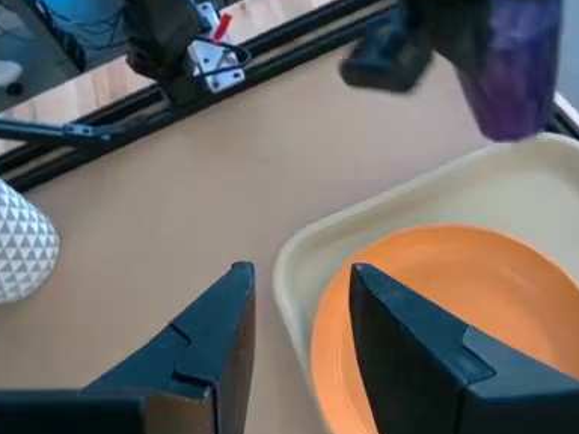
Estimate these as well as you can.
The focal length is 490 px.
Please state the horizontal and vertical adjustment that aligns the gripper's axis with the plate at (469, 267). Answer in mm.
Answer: It's 185 mm to the right and 166 mm down.
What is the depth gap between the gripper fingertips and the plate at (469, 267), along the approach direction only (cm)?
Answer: 33.0 cm forward.
